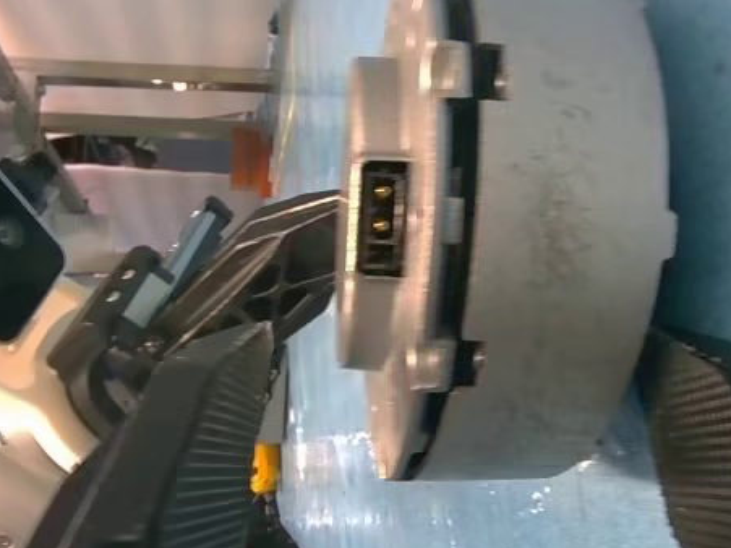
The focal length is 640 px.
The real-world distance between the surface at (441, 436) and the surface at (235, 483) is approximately 0.030 metres.
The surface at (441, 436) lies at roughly 0.095 metres from the camera.
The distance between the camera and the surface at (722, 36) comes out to 0.092 metres.
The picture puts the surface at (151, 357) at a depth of 0.182 metres.
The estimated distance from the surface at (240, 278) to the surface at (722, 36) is 0.115 metres.
